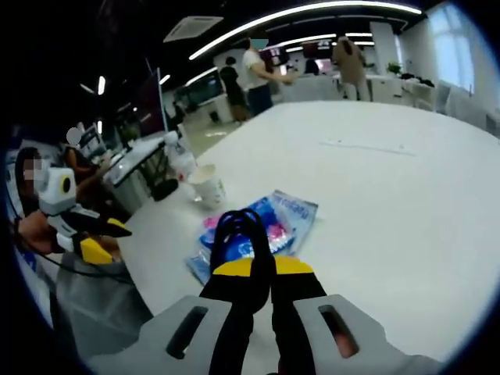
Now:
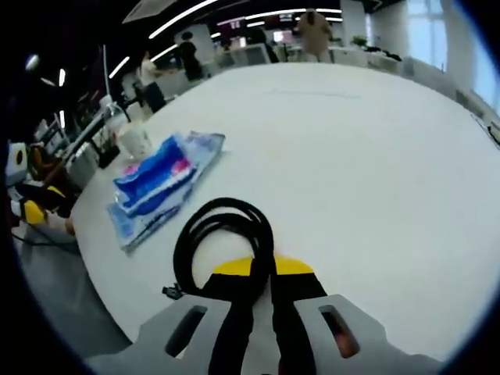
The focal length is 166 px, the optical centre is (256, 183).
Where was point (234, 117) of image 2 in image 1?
[312, 175]
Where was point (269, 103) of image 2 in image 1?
[341, 161]
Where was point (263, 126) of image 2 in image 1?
[344, 192]
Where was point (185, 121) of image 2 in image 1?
[256, 168]
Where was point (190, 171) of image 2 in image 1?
[289, 239]
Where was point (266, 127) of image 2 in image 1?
[347, 193]
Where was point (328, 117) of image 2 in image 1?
[395, 183]
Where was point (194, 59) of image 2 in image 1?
[236, 85]
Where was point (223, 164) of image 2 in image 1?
[317, 232]
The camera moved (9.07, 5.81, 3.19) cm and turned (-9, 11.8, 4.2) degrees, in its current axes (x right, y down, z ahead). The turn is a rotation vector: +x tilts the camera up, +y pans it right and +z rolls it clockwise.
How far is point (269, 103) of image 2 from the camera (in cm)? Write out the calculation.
Match in image 1: (341, 161)
Lens distortion: too large to triangulate
Depth: about 34.4 cm
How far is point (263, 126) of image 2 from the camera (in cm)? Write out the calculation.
Match in image 1: (344, 192)
Lens distortion: too large to triangulate
Depth: about 27.4 cm
